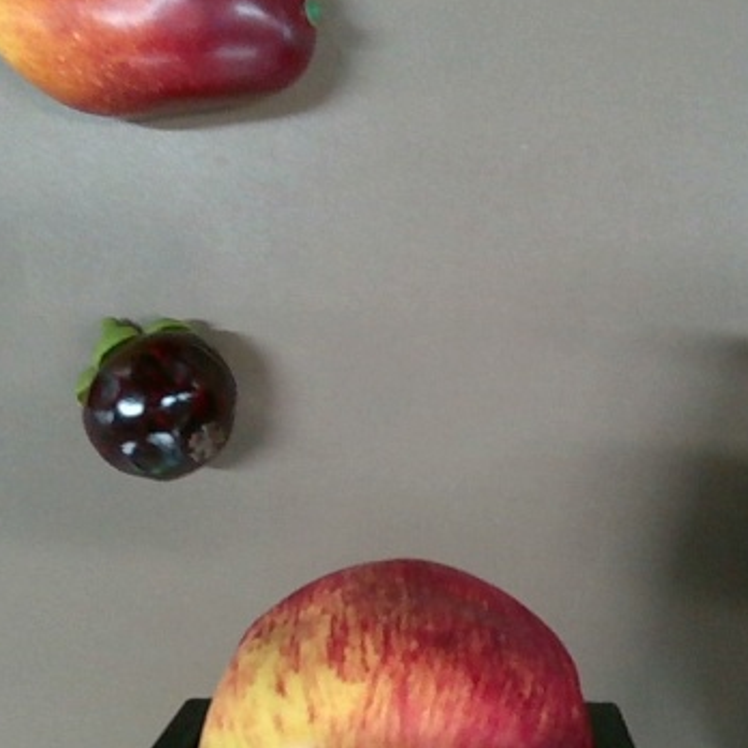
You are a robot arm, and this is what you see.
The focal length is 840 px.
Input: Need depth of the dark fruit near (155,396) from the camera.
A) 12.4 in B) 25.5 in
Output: A)
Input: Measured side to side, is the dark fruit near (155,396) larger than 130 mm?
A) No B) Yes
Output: A)
